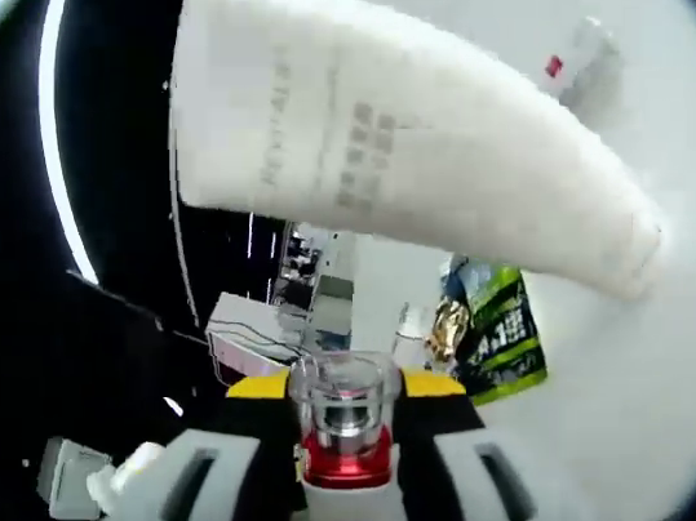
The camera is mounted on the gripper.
Seen from the camera, the surface at (x=273, y=406) lies at a depth of 3.2 inches.
Of the two, the surface at (x=398, y=307) and the surface at (x=222, y=424), the one nearest the camera is the surface at (x=222, y=424).
Of the surface at (x=346, y=285) and the surface at (x=431, y=432), the more remote from the camera is the surface at (x=346, y=285).
The depth gap between the surface at (x=510, y=272) and the farther surface at (x=328, y=297) is 146.8 inches.
